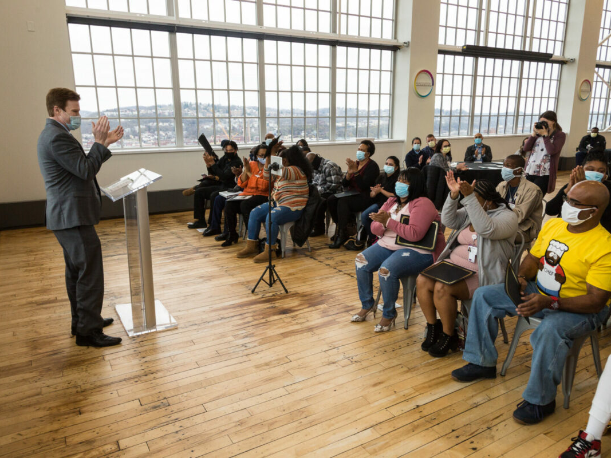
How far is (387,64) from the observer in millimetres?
10113

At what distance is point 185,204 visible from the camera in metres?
7.93

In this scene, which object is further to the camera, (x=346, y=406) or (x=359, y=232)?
(x=359, y=232)

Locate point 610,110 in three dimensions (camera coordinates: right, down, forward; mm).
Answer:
(9808, -3825, 14371)

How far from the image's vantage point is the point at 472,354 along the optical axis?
2.69 m

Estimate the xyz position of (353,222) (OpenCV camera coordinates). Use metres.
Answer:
(0.63, -0.08, 5.91)

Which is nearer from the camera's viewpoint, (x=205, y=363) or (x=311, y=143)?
(x=205, y=363)

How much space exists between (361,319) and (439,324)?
2.19 ft

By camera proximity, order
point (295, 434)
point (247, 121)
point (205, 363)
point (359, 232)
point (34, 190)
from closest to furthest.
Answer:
point (295, 434)
point (205, 363)
point (359, 232)
point (34, 190)
point (247, 121)

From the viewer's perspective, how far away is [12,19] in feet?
20.0

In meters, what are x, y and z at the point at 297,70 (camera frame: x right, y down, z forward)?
(-0.16, -3.14, 8.92)

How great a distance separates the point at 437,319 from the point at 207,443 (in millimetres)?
1730

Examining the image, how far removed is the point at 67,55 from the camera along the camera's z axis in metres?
6.51

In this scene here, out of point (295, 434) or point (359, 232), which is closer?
point (295, 434)

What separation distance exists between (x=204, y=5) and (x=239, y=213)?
4.07 meters

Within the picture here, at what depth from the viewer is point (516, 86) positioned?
12.3 meters

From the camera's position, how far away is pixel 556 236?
7.90 feet

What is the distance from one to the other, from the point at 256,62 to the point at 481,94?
6.47 meters

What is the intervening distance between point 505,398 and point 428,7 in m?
9.46

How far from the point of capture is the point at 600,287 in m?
2.16

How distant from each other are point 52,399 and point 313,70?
26.2 ft

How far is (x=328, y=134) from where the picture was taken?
9667mm

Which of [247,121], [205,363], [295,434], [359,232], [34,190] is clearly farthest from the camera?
[247,121]
